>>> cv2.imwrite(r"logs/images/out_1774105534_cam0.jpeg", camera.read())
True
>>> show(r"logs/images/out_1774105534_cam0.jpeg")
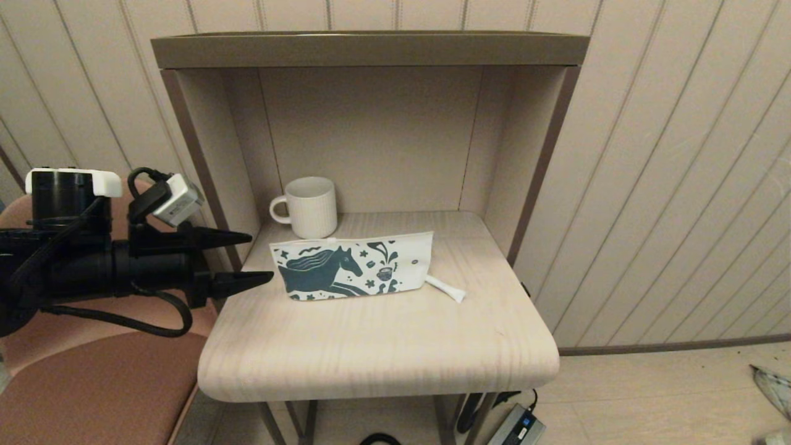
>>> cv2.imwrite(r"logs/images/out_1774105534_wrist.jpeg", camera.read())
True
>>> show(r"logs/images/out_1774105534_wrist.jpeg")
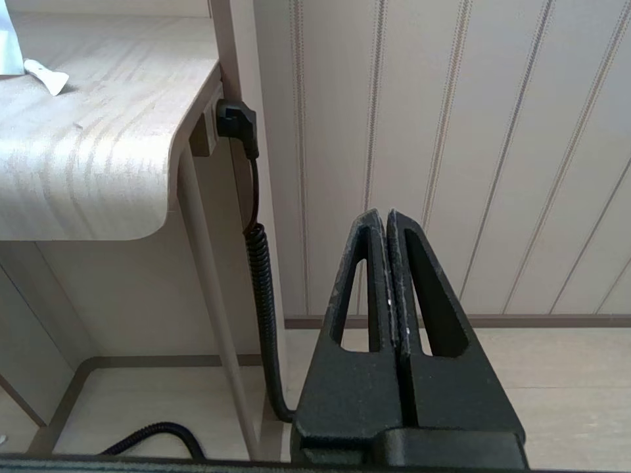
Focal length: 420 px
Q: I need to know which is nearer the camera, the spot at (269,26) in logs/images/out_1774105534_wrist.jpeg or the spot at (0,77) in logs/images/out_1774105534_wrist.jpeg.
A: Pretty sure it's the spot at (0,77) in logs/images/out_1774105534_wrist.jpeg.
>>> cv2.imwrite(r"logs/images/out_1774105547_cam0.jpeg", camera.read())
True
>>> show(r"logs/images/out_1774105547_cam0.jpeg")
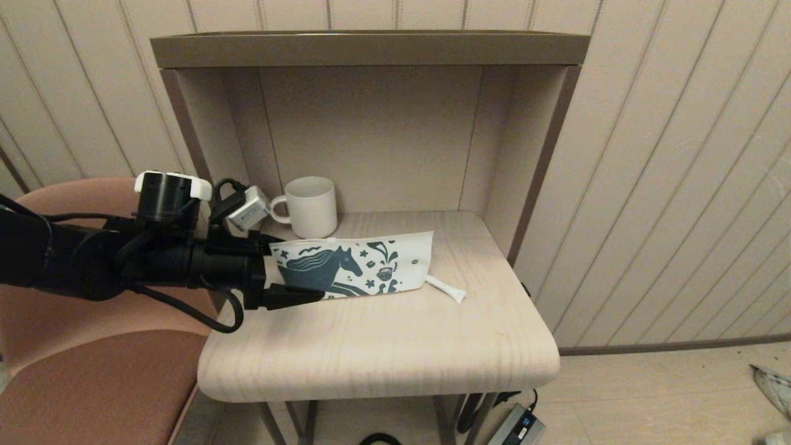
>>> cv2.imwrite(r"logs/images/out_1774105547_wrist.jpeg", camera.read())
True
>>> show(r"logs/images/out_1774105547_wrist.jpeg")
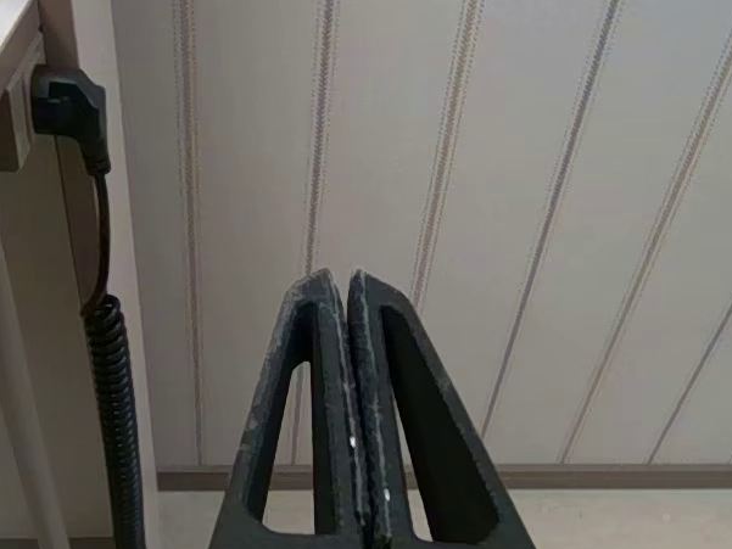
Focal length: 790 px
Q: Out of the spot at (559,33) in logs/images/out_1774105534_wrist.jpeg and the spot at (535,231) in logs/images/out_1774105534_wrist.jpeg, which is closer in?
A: The spot at (559,33) in logs/images/out_1774105534_wrist.jpeg is closer.
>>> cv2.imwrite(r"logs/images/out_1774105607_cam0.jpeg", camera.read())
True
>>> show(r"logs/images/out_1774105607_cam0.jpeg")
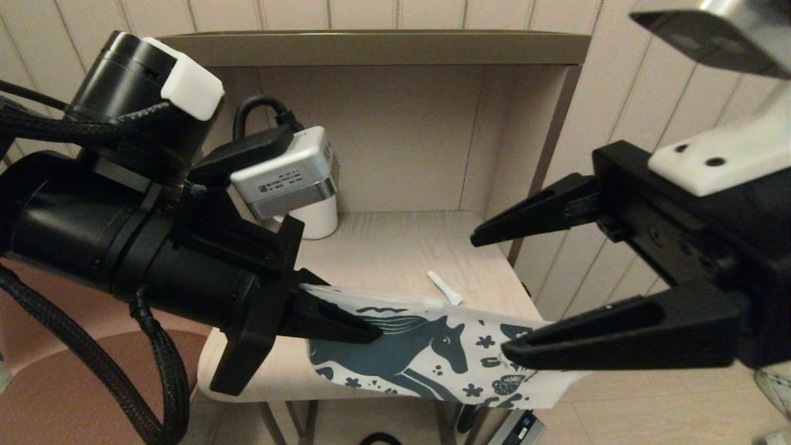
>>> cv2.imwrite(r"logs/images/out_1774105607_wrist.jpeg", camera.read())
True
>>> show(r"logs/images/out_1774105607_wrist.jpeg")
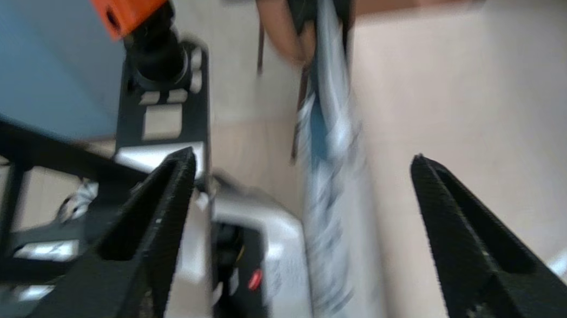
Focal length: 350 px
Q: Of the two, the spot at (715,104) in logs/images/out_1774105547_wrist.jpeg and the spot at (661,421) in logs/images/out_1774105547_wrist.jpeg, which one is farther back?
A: The spot at (661,421) in logs/images/out_1774105547_wrist.jpeg is deeper.
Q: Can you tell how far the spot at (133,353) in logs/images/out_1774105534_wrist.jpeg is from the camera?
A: Close to 1235 mm.
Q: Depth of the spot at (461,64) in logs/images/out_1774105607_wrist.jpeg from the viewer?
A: Depth: 429 mm.
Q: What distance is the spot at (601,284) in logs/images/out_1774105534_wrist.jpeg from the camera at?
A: It's roughly 1000 mm from the lens.
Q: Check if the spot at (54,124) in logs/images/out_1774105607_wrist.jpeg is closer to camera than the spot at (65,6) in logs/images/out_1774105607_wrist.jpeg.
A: nope
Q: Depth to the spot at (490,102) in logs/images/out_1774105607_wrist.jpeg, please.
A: I'd estimate 405 mm.
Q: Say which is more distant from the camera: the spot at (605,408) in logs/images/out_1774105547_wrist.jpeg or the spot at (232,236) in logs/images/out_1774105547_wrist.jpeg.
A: That's the spot at (605,408) in logs/images/out_1774105547_wrist.jpeg.
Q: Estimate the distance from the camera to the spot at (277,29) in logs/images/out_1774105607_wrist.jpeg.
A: Around 885 mm.
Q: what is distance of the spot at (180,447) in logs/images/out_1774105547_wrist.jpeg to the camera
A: I'd say 1083 mm.
